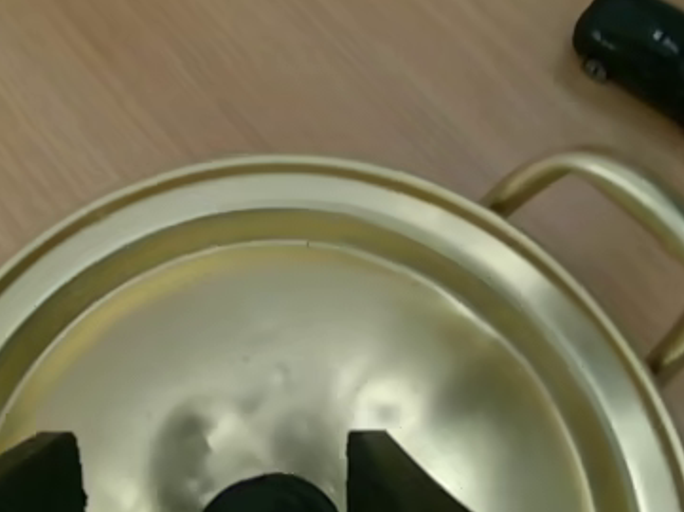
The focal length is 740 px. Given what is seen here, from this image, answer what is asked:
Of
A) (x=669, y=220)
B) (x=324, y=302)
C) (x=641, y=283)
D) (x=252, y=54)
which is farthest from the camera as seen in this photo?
(x=252, y=54)

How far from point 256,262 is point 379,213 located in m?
0.03

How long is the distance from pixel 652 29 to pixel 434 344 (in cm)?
15.0

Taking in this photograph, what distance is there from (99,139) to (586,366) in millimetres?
182

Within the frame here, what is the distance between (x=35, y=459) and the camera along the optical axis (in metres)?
0.10

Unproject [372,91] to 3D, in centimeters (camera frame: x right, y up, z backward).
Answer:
(1.0, 5.8, -26.5)

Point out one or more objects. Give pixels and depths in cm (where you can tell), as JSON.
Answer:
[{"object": "looped gold side handle", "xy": [639, 230]}, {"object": "car", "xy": [673, 63], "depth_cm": 24.6}]

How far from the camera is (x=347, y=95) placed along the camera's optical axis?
26.4 cm

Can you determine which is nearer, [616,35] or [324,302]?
[324,302]

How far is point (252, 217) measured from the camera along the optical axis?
17.2cm

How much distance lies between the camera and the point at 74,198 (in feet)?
0.82

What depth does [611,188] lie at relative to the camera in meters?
0.15

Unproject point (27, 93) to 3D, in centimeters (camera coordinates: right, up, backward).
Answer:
(-11.6, 6.0, -26.4)

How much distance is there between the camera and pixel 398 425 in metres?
0.16

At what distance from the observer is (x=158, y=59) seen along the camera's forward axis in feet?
0.88

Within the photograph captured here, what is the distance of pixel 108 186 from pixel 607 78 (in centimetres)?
17.7

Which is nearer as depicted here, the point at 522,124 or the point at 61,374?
the point at 61,374

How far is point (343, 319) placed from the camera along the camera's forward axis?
16.7 cm
